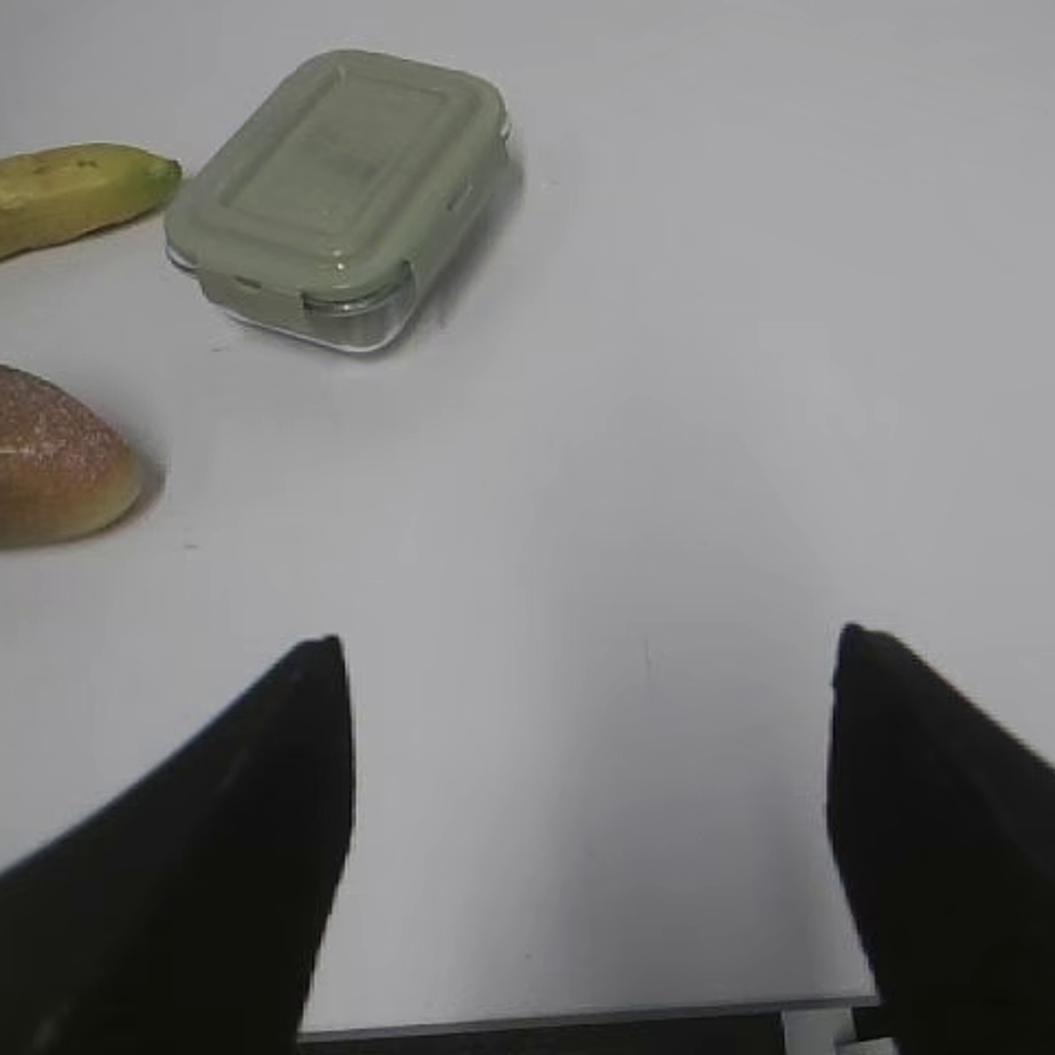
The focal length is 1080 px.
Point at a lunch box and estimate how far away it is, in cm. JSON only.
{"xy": [343, 198], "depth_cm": 42.1}
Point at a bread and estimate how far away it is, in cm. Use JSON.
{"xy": [3, 451], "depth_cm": 36.2}
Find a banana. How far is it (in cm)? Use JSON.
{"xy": [14, 209], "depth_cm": 47.1}
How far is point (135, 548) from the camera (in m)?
0.400
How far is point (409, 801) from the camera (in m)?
0.342
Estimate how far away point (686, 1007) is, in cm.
30.7
